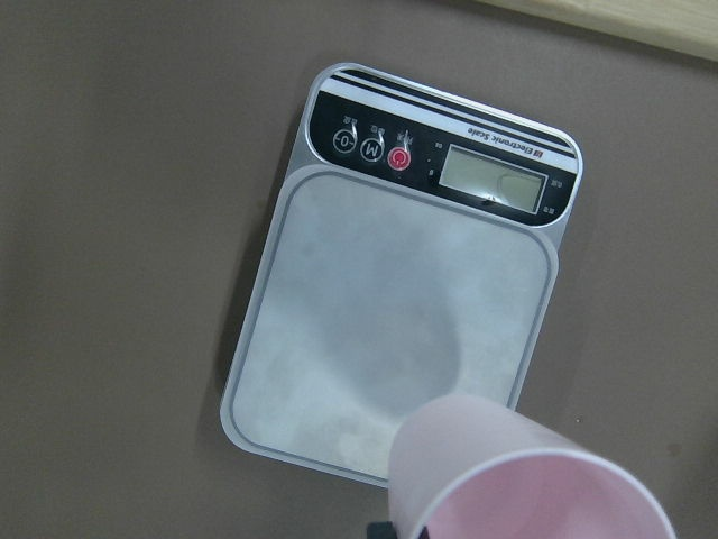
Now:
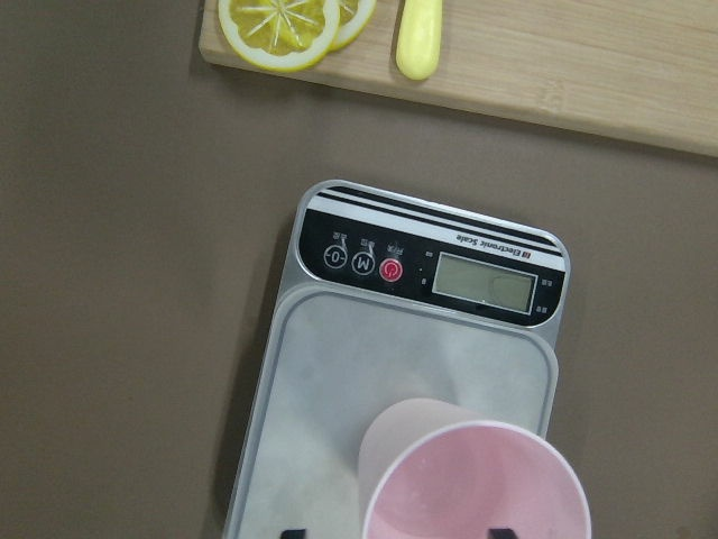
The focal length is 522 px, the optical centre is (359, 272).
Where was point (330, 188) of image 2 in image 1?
[344, 71]
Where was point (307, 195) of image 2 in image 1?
[321, 77]
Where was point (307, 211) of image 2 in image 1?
[320, 93]
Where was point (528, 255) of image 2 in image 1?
[540, 154]
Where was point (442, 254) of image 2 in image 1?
[452, 146]
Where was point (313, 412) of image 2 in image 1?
[312, 287]
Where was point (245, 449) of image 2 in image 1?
[245, 317]
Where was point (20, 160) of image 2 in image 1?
[46, 28]
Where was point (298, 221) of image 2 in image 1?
[310, 103]
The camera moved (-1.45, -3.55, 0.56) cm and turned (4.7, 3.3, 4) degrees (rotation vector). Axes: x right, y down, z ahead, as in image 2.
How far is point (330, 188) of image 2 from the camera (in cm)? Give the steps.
Match in image 1: (344, 71)
Lens distortion: small
Without the rotation = (344, 71) rotated by (-4.7, -3.3, -4) degrees = (302, 121)
Shift in y = 121 − 188 = -67 px
Pixels from centre = 121 − 272 = -151 px
Depth = (focal length × move down − pixels from centre × move ahead) ÷ shift = (522 × (-3.55) − (-151) × 0.56) ÷ (-67) = (-1853.1 − (-84.56)) ÷ (-67) = -1768.54 ÷ (-67) = 26.4 cm
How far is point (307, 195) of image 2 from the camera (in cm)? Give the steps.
Match in image 1: (321, 77)
Lens distortion: small
Without the rotation = (321, 77) rotated by (-4.7, -3.3, -4) degrees = (280, 127)
Shift in y = 127 − 195 = -68 px
Pixels from centre = 127 − 272 = -145 px
Depth = (focal length × move down − pixels from centre × move ahead) ÷ shift = (522 × (-3.55) − (-145) × 0.56) ÷ (-68) = (-1853.1 − (-81.2)) ÷ (-68) = -1771.9 ÷ (-68) = 26.1 cm
